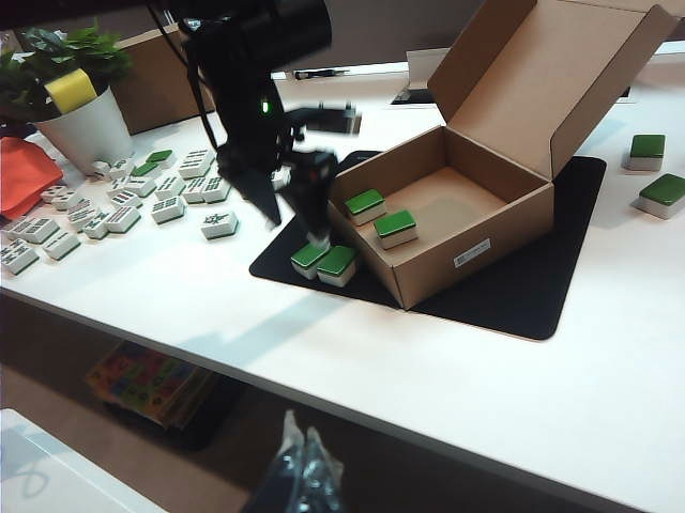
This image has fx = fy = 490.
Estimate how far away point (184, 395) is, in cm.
126.4
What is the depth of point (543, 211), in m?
0.495
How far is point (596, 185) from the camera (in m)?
0.555
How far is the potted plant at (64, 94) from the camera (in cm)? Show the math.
Real size ≈ 21.6 cm
Edges: (63, 38), (67, 157)
Size in the image = √((67 − 63)² + (157 − 38)²) = 119 px
Depth = focal length × real size / size in the image = 490 × 21.6 / 119 = 88.9 cm
